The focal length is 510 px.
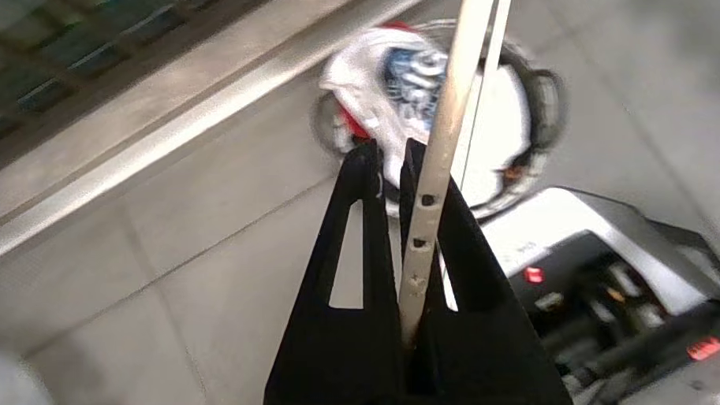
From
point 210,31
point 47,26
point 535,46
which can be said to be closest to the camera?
point 47,26

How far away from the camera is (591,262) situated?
37.70 inches

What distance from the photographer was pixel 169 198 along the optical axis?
4.424ft

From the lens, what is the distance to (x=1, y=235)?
4.129ft

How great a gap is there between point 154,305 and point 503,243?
0.911 metres

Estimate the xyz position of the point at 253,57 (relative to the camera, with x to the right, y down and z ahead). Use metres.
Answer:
(-0.223, -0.303, 1.049)

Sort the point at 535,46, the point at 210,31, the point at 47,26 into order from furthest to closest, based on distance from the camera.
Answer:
the point at 535,46 → the point at 210,31 → the point at 47,26

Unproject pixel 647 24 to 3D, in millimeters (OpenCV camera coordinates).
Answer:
(682, -426, 1213)

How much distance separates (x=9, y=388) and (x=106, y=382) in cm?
35.1

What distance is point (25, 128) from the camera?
3.409ft

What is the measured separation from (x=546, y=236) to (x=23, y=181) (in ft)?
3.594

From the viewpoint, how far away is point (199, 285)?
133.1cm

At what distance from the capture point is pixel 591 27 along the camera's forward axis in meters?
1.231

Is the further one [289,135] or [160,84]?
[289,135]

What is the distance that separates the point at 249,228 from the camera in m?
1.320

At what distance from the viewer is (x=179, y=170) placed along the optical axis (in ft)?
4.429

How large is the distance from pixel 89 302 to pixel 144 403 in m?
0.305

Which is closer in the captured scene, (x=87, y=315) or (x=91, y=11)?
(x=91, y=11)

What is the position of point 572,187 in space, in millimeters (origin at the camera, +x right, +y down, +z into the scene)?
(493, -37, 1208)

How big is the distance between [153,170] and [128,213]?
5.43 inches

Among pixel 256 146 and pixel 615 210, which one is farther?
pixel 256 146

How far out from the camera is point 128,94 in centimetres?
106.8

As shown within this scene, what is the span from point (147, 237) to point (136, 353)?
305 mm
